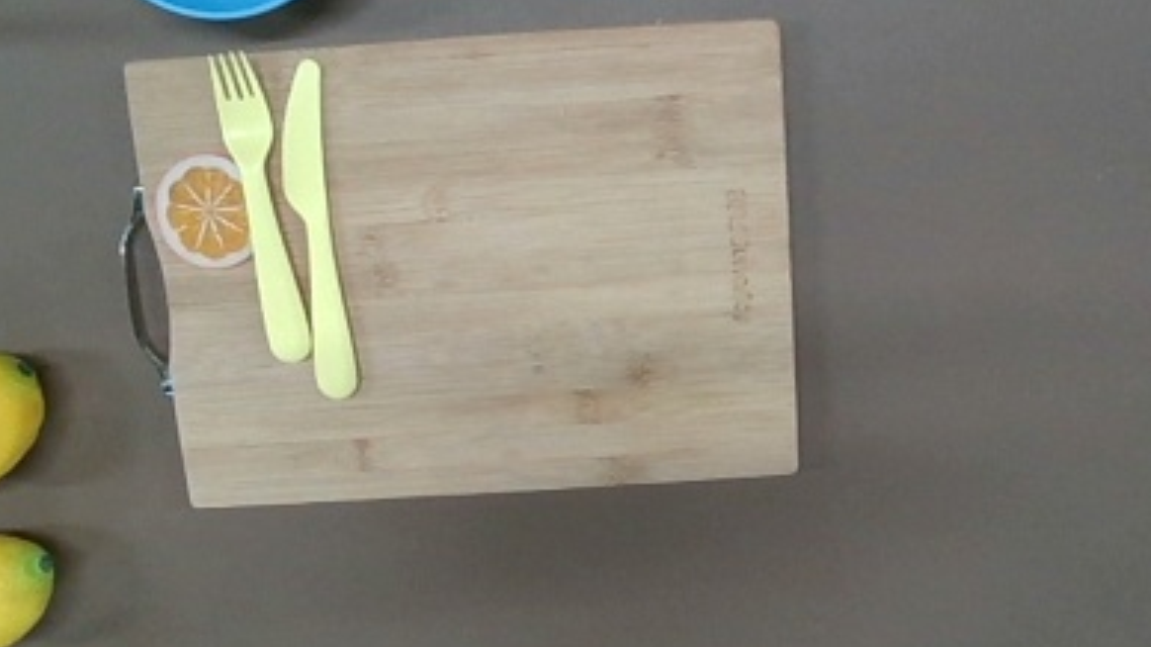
If I pad the canvas so the orange at column 197, row 200 ends up centred, which side needs the extra padding, right or left?
Options: right | left
Answer:
left
If this photo were printed as a transparency, would the orange at column 197, row 200 appear on the left or right when viewed face-up?
Options: left | right
Answer:
left
